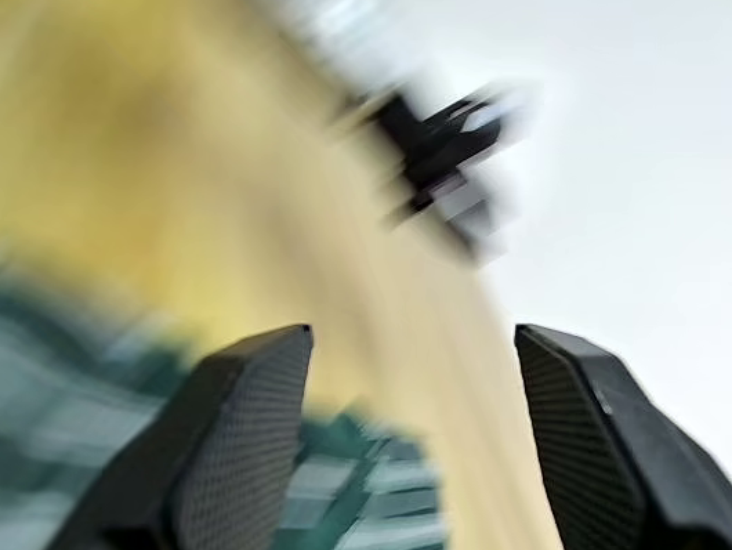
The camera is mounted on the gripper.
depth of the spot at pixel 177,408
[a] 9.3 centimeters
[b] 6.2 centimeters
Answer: b
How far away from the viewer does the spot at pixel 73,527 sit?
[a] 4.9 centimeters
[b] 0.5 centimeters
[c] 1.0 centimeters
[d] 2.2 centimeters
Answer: a
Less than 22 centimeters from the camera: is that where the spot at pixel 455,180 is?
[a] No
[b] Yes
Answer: a
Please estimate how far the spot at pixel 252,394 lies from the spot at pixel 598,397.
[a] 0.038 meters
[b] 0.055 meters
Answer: b
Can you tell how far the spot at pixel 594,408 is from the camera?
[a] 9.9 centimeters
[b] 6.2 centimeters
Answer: b
